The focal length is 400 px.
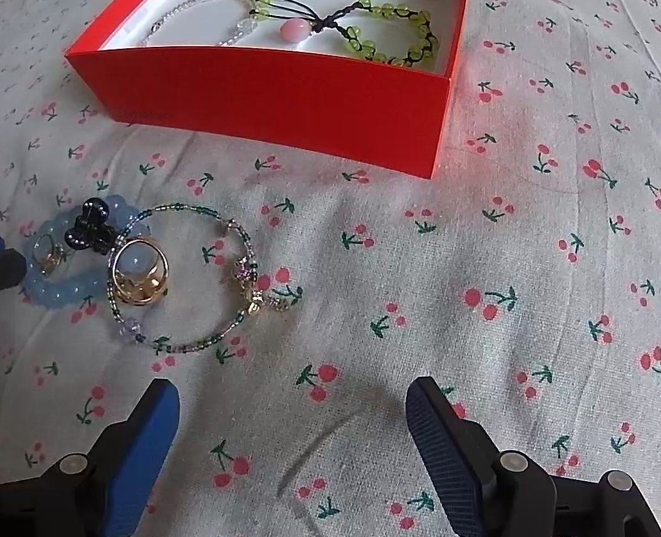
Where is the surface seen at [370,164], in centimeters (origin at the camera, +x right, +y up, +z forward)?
(1.7, 4.4, 16.2)

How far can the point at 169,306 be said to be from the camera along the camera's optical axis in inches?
5.87

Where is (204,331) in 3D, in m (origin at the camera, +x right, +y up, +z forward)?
(-0.048, -0.024, 0.143)

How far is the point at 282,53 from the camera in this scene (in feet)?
0.388

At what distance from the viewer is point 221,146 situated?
0.572ft

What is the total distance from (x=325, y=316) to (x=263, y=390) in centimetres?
3.4

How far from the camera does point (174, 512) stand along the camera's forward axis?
111mm

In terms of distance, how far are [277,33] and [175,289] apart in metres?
0.121

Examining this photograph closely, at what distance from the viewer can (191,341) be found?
0.466 feet

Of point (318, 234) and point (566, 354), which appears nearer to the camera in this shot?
point (566, 354)

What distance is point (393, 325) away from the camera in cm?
13.5

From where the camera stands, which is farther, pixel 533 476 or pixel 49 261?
pixel 49 261

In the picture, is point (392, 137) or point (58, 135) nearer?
point (392, 137)

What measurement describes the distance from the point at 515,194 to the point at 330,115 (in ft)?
0.262

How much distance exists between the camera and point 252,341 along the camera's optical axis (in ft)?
0.457

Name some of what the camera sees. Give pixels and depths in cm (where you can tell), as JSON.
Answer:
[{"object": "open red box", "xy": [291, 112], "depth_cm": 14.7}, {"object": "green bead bracelet", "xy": [394, 29]}, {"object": "larger gold ring", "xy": [141, 273]}, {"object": "clear bead bracelet", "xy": [195, 16]}, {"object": "thin beaded bracelet", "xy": [195, 279]}]

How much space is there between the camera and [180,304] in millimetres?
149

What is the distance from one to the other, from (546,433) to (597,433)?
2.3cm
